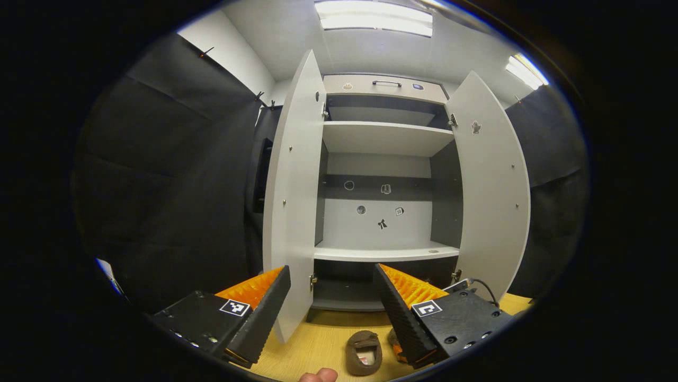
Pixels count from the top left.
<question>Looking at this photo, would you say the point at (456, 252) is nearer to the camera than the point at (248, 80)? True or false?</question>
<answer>True</answer>
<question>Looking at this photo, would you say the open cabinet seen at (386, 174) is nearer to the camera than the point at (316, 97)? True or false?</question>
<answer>False</answer>
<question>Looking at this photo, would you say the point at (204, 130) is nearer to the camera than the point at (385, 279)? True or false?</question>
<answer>False</answer>
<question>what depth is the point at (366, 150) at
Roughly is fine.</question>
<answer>I'd estimate 70 cm.</answer>
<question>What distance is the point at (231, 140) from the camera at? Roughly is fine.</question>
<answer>Maybe 79 cm.</answer>
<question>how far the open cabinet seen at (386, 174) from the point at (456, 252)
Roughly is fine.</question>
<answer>Just about 46 cm.</answer>
